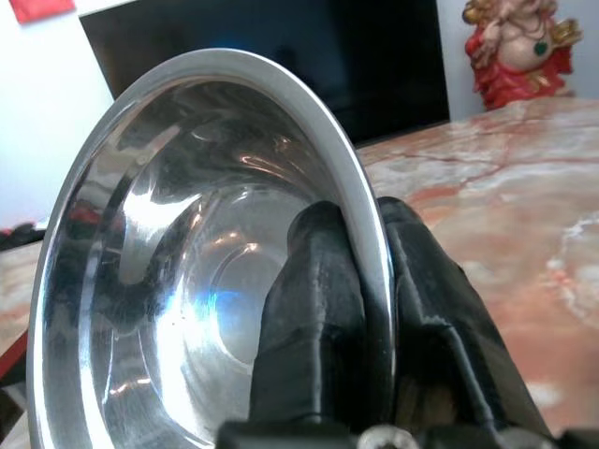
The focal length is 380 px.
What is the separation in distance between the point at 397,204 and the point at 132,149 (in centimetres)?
10.3

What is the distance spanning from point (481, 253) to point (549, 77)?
3.594 ft

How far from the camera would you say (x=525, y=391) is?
0.063 metres

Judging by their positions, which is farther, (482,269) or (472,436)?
(482,269)

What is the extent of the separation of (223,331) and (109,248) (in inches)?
2.26

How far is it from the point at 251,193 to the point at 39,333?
0.094m

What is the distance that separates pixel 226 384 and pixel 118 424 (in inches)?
1.67

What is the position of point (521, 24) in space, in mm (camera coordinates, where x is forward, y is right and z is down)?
(1089, 648, -571)

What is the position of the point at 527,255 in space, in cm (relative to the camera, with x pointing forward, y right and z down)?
(31.1, 18.9, 2.9)

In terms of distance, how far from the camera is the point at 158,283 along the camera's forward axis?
15.1cm

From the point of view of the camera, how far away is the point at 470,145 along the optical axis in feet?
2.027

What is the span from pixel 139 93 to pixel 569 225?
36.5 cm

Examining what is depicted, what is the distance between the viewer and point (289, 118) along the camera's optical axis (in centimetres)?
8.5

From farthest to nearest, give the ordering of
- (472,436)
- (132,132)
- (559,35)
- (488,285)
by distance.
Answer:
1. (559,35)
2. (488,285)
3. (132,132)
4. (472,436)

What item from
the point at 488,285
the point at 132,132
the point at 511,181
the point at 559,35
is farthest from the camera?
the point at 559,35

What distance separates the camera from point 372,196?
69mm

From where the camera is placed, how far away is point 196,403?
13.5 centimetres

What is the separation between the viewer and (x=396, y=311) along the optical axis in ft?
0.203

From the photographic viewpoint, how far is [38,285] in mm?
142

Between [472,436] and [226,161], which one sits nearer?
[472,436]

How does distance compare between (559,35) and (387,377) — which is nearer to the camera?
(387,377)

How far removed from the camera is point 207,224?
0.147 m

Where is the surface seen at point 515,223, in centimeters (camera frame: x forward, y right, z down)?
(36.3, 20.9, 0.2)
